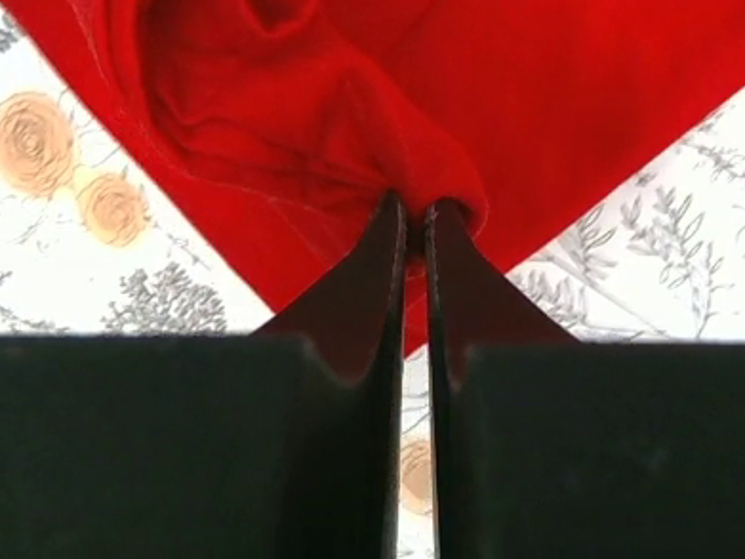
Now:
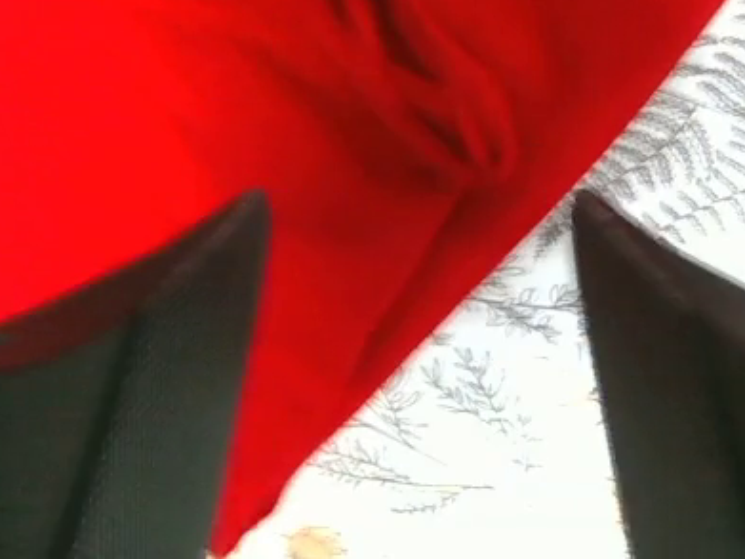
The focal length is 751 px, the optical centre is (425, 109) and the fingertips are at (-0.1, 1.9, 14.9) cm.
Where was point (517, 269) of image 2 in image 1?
[730, 115]
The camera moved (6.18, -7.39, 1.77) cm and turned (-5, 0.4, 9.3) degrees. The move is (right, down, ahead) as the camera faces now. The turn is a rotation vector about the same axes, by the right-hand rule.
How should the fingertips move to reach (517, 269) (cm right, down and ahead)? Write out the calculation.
Same point in image 1: (730, 115)
Lens distortion: small
Corrected for the turn = (730, 115) rotated by (5, -0.4, -9.3) degrees = (717, 0)
Shift in y = 0 − 269 = -269 px
Pixels from centre = 0 − 109 = -109 px
Depth = (focal length × move down − pixels from centre × move ahead) ÷ shift = (751 × (-7.39) − (-109) × 1.77) ÷ (-269) = (-5549.89 − (-192.93)) ÷ (-269) = -5356.96 ÷ (-269) = 19.9 cm
Right of the camera = (x − centre x) × depth ÷ focal length = (517 − 425) × 19.9 ÷ 751 = 2.4 cm
Down from the camera = (y − centre y) × depth ÷ focal length = (269 − 109) × 19.9 ÷ 751 = 4.2 cm
Offset = (right, down, depth) − fingertips = (2.4, 4.2, 19.9) − (-0.1, 1.9, 14.9) = (2.5, 2.3, 5.0) cm
Between the fingers? no
